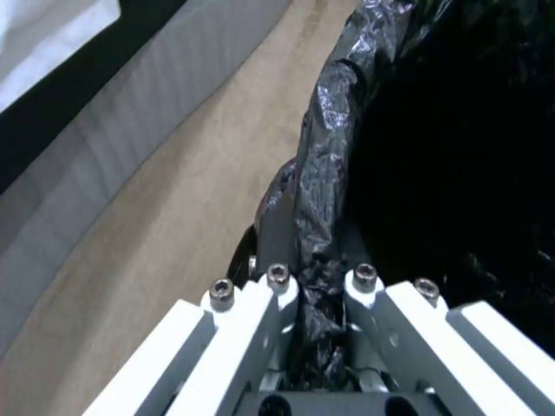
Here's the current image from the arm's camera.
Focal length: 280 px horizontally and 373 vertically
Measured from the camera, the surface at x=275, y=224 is 0.120 m away.
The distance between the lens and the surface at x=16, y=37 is 0.251 m.
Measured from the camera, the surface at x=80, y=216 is 0.486 m away.
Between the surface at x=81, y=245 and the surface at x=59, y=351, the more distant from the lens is the surface at x=81, y=245.
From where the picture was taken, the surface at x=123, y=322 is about 0.442 m away.
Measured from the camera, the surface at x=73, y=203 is 0.465 m away.
